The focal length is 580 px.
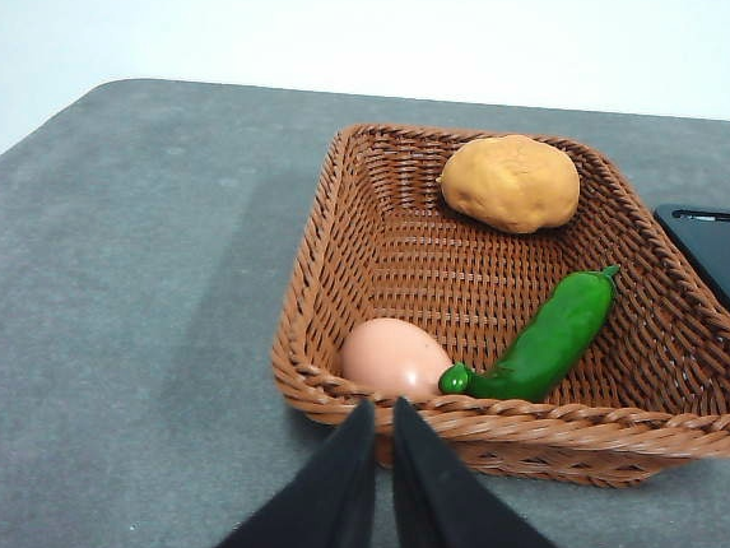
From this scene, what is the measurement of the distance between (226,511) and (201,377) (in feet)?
0.258

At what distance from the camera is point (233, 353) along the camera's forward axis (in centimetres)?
30.7

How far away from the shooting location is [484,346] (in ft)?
1.031

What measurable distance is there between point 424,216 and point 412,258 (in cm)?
5.9

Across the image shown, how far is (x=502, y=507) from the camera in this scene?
7.9 centimetres

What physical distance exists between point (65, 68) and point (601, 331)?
0.673m

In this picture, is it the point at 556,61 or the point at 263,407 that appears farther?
the point at 556,61

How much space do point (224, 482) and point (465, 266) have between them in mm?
206

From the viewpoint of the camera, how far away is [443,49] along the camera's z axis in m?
0.688

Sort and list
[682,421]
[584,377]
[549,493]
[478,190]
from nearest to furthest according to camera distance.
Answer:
1. [682,421]
2. [549,493]
3. [584,377]
4. [478,190]

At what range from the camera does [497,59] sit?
0.694 m

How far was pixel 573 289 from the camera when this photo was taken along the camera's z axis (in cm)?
29.8

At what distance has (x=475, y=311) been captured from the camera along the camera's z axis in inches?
13.32

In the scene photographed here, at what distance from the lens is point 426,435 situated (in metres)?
0.103

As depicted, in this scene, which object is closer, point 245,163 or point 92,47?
point 245,163

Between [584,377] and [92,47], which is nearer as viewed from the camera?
[584,377]

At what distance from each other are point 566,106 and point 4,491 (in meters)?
0.701

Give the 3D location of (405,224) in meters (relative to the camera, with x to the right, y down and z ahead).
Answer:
(0.030, -0.036, 0.418)

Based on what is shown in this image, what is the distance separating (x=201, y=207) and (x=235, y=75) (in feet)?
1.070

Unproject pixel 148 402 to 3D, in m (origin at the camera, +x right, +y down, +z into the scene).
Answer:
(-0.102, 0.060, 0.276)

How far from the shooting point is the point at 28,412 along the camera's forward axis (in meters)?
0.267

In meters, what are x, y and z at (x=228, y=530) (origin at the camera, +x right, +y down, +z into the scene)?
(-0.052, 0.098, 0.224)

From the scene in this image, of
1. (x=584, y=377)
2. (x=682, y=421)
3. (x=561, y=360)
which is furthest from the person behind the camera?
(x=584, y=377)
